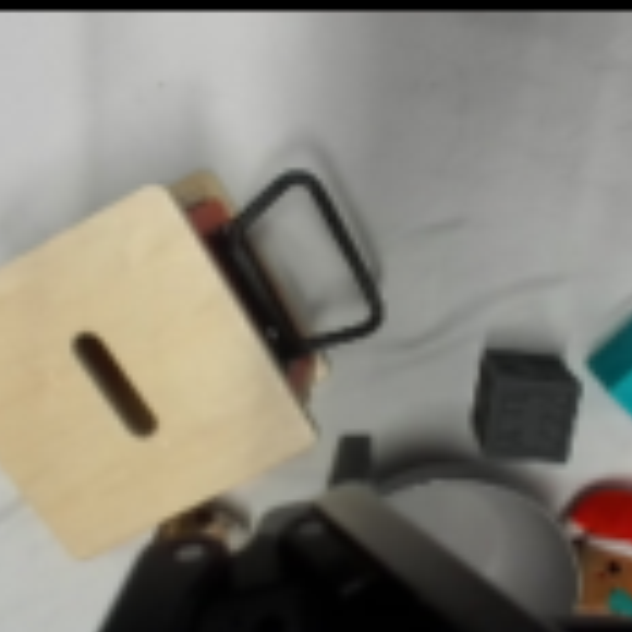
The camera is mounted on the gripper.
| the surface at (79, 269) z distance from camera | 344 millimetres. |
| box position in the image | (106, 400) |
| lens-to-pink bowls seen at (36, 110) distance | Not in view. |
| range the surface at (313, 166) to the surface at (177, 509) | 221 millimetres. |
